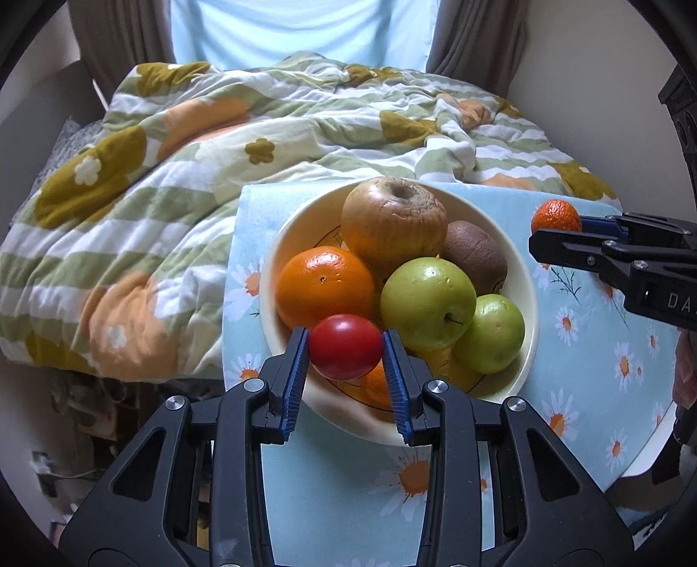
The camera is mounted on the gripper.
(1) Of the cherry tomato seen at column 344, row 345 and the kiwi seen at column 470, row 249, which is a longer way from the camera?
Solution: the kiwi
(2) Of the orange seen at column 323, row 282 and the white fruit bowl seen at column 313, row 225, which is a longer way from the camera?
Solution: the white fruit bowl
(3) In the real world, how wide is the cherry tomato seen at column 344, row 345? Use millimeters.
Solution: 31 millimeters
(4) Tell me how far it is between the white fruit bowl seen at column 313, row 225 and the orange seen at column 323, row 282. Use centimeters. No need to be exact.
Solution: 7 centimeters
